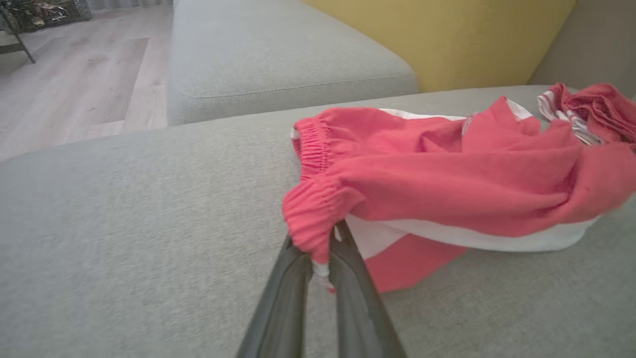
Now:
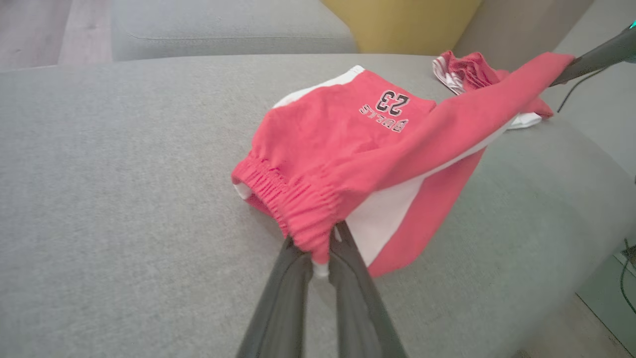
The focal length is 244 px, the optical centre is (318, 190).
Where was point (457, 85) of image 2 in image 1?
[578, 127]
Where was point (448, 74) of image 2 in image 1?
[561, 112]
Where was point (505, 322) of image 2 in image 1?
out of view
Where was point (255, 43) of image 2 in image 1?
[310, 91]
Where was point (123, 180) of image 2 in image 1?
[152, 322]
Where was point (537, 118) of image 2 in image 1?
out of view
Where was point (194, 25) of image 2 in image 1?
[247, 80]
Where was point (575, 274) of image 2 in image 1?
out of view
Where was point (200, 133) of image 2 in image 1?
[257, 231]
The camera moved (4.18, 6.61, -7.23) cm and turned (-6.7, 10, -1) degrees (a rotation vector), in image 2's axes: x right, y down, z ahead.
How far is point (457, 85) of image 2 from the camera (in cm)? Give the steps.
In image 1: (578, 127)
Lens distortion: too large to triangulate
Depth by eye ~ 40.9 cm
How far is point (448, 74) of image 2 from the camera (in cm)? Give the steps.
In image 1: (561, 112)
Lens distortion: too large to triangulate
Depth by eye ~ 42.1 cm
